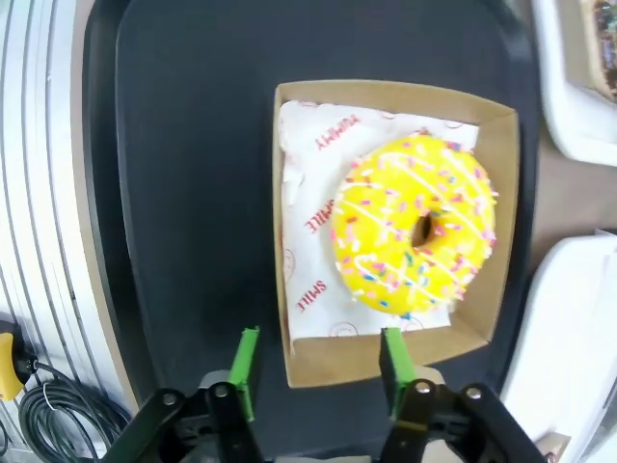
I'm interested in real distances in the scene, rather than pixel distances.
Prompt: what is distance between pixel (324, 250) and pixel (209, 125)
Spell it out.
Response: Nine centimetres.

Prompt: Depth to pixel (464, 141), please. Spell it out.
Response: Eighteen centimetres.

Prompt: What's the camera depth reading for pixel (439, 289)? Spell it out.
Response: Seventeen centimetres.

